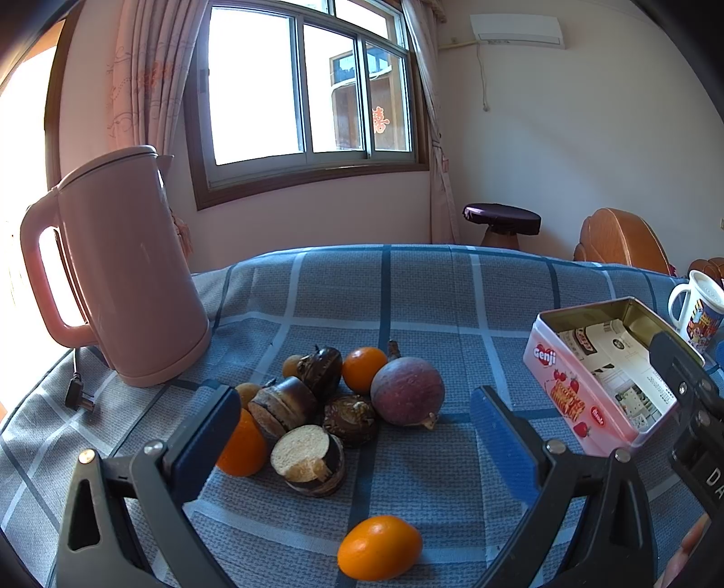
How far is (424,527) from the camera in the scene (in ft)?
0.374

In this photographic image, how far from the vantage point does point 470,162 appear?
203.1 centimetres

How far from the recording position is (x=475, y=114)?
177.0cm

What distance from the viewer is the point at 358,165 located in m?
1.454

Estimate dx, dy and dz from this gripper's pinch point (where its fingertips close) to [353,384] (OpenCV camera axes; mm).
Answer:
(0, 21, 70)

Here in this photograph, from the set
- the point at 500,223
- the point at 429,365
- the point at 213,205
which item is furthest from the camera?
the point at 500,223

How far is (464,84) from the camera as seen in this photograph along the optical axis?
1665 mm

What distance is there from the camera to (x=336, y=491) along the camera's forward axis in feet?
0.461

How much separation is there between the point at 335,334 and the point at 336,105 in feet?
5.193

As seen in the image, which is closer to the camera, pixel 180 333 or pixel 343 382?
pixel 343 382

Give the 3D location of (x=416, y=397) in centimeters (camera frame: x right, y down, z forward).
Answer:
(3.8, 5.3, 15.8)

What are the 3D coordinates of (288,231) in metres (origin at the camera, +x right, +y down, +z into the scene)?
(-0.302, -0.359, 1.212)

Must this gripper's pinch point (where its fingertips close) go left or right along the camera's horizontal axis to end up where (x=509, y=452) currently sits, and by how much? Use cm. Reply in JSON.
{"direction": "right", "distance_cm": 5.1}

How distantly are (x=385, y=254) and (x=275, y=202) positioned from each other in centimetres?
96.6

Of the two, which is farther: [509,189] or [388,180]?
[509,189]

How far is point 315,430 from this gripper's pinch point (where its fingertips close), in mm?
39

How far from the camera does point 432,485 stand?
13.8 cm

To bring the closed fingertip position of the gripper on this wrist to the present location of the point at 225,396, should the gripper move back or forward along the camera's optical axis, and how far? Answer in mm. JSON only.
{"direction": "back", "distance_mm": 34}

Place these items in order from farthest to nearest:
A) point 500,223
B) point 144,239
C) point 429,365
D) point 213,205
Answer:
point 500,223, point 213,205, point 144,239, point 429,365

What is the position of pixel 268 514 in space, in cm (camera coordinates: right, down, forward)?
(-5.1, 12.1, 12.5)

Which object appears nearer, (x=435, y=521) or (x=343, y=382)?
(x=435, y=521)

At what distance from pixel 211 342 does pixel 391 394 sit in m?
0.226

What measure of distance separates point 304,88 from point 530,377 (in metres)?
1.490

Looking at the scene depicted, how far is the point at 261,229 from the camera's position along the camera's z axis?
3.613 feet

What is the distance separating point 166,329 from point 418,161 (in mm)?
2225

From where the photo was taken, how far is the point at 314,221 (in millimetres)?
1319

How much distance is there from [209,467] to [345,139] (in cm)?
172.7
